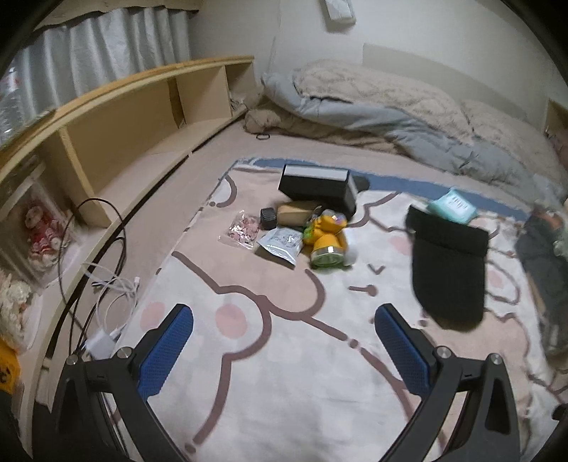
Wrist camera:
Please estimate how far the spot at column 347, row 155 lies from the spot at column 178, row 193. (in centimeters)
~46.2 centimeters

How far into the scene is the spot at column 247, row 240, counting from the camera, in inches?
~13.5 inches

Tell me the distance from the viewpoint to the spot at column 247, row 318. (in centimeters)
~25.2 centimeters

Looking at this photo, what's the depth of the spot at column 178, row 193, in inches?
~17.5 inches

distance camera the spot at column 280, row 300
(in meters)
~0.273 meters

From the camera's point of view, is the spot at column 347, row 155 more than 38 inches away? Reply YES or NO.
NO

